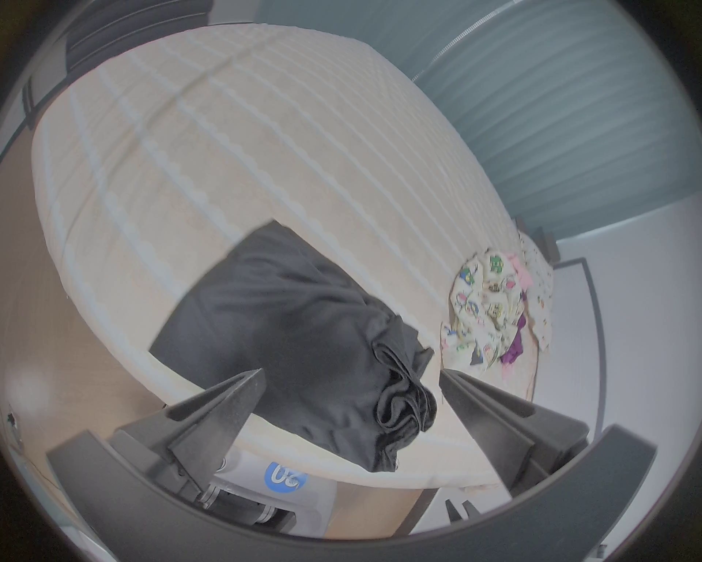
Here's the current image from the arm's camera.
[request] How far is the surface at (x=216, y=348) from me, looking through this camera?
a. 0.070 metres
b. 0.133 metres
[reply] b.
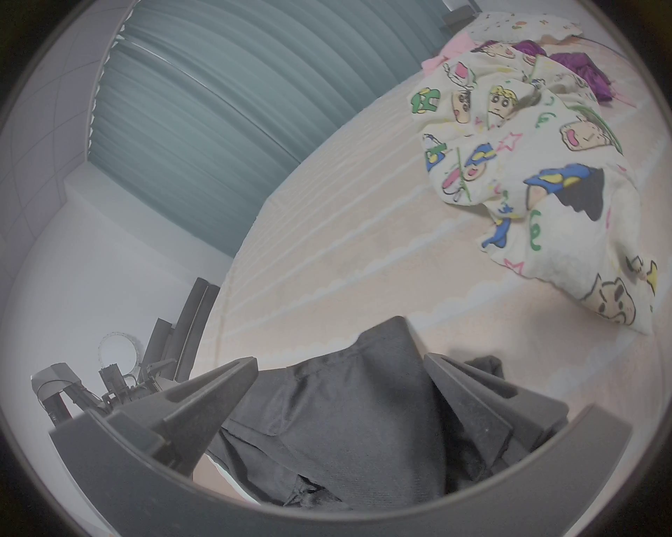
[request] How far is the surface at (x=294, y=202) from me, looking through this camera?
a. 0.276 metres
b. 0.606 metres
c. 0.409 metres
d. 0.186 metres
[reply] b.
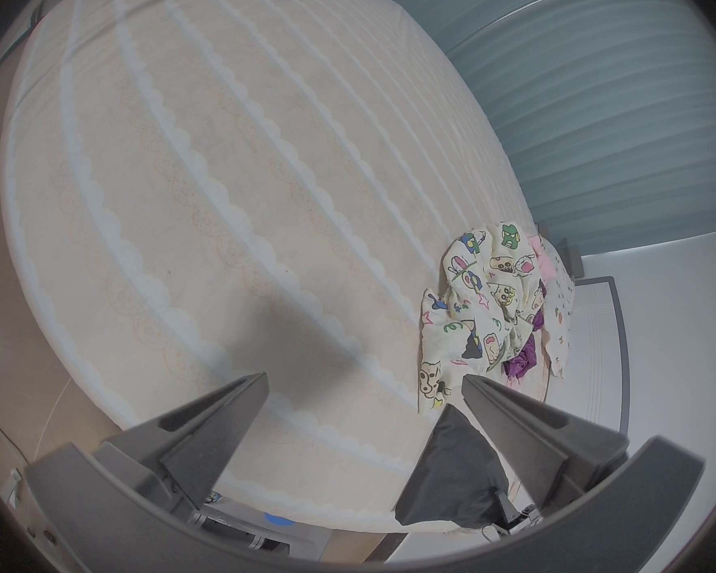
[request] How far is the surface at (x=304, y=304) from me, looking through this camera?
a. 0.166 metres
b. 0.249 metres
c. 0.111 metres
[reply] a.
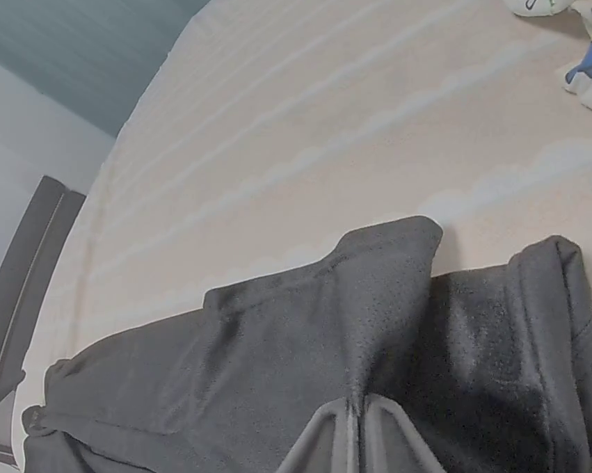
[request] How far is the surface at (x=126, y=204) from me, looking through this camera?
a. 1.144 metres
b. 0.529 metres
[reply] b.
